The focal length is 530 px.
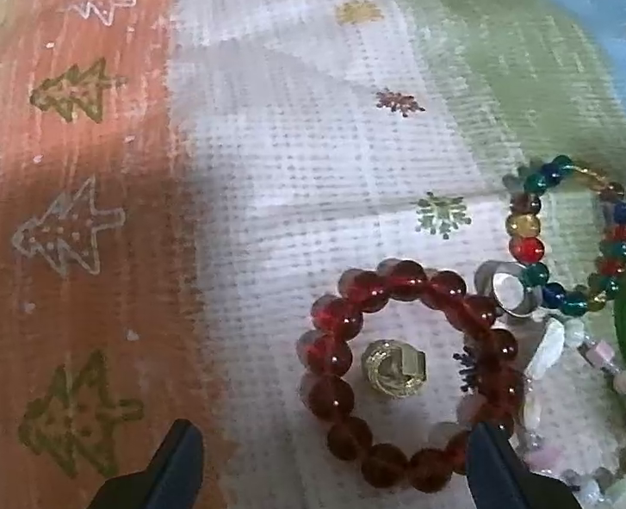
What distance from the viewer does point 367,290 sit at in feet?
0.561

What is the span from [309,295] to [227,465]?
0.195ft

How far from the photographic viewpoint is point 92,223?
17.4 centimetres

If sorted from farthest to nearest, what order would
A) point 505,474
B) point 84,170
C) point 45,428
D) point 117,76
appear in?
point 117,76 > point 84,170 > point 45,428 > point 505,474

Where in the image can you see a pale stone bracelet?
(593, 420)

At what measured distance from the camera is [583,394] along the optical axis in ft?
0.534

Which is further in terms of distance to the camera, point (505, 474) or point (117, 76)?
point (117, 76)

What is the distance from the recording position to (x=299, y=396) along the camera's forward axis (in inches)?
6.04

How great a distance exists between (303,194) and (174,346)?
70mm

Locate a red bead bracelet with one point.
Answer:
(412, 374)

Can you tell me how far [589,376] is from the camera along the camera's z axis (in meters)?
0.166

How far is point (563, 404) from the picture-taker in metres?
0.160

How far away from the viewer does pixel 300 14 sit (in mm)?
238

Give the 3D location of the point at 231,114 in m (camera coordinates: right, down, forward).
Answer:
(-0.032, -0.055, 0.201)

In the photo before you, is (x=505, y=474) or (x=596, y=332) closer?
(x=505, y=474)

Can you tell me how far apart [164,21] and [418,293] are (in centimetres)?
17.2

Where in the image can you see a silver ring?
(507, 287)

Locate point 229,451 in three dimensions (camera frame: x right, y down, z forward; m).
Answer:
(-0.024, 0.056, 0.143)

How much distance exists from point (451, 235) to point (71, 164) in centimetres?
14.4

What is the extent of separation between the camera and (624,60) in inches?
10.12

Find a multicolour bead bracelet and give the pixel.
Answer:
(570, 231)
